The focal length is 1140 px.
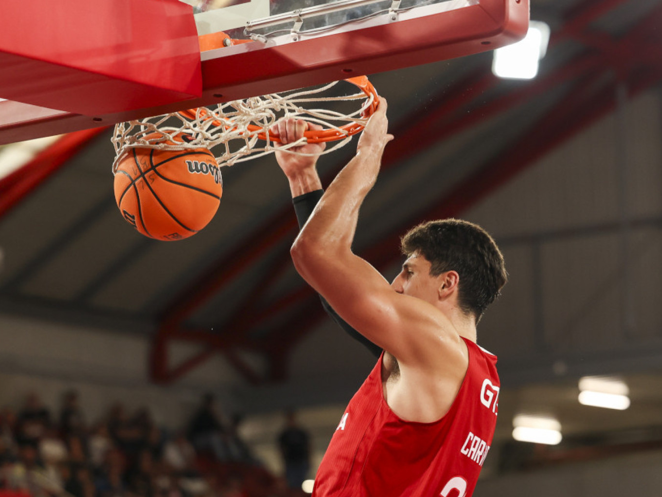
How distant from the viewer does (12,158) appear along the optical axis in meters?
14.8

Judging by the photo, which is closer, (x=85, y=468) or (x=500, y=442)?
(x=85, y=468)

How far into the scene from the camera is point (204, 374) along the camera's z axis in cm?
2065

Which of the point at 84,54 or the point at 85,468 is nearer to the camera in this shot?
the point at 84,54

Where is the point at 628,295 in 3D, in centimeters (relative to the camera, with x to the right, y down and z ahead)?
(439, 69, 1669)

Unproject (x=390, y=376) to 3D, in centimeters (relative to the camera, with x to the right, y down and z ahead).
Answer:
(18, 39, 342)

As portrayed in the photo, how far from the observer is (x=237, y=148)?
5.03 meters

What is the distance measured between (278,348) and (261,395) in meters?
1.17

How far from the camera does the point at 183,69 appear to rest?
3453 mm

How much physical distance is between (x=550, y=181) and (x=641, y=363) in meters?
3.39

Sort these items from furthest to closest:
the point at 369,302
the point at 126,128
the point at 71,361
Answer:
the point at 71,361 → the point at 126,128 → the point at 369,302

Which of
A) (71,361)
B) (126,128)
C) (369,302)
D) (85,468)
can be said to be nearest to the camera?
(369,302)

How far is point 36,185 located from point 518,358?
24.6 feet

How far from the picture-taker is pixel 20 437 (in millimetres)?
15109

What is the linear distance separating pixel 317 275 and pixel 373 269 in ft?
0.62

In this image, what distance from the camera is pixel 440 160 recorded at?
1832 centimetres

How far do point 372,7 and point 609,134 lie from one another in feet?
48.6

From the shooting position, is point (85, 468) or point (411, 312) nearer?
point (411, 312)

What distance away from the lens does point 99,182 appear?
16.1 m

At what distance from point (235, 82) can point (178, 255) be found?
1527cm

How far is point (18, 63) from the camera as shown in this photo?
127 inches

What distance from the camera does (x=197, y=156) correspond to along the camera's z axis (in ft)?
14.1

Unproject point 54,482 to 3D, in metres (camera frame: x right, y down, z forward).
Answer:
(-3.53, 2.99, 14.64)
